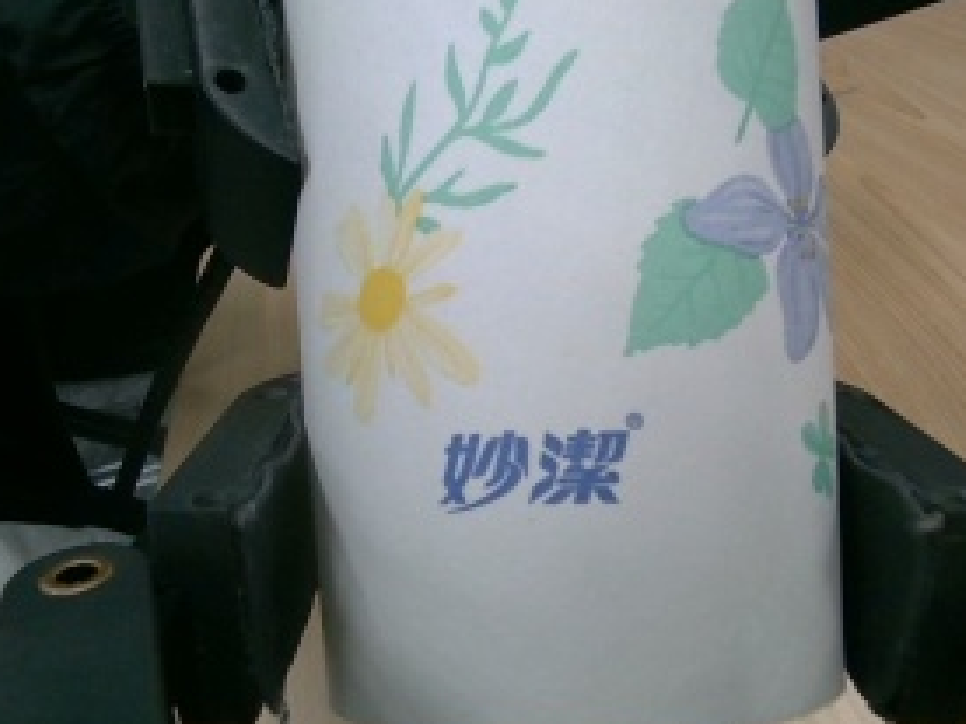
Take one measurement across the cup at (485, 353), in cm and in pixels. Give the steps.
Physical size ≈ 5.5 cm
Endpoints: (301, 360), (829, 341)
Size in the image = sqrt((829 - 301)^2 + (360 - 341)^2) = 528 px
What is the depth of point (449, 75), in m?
0.071
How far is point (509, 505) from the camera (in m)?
0.070
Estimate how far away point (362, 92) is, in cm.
7.4
